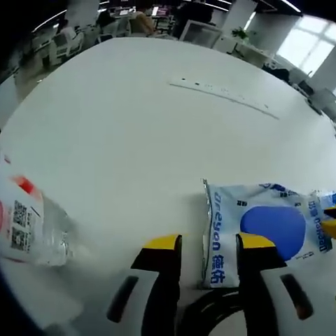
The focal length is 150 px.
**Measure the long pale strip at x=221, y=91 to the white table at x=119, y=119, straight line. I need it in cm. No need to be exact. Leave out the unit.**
24

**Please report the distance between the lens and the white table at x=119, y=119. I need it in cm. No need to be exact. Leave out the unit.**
21

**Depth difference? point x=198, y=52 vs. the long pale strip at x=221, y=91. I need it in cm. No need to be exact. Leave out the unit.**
19

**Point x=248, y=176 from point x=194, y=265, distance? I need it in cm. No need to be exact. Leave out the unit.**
13

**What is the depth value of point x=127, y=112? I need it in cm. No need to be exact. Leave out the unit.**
22

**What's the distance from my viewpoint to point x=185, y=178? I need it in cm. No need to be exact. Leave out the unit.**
17

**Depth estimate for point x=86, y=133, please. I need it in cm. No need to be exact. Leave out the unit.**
19

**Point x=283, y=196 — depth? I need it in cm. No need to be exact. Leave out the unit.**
16

